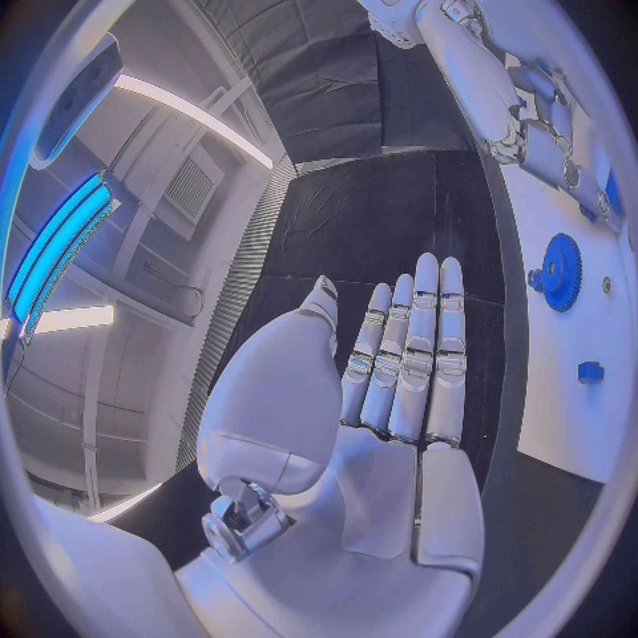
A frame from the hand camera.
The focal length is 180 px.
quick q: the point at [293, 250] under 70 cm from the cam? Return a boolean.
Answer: false
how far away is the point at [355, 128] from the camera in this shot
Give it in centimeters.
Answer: 91.0 cm
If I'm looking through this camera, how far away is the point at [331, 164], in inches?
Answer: 45.5 in
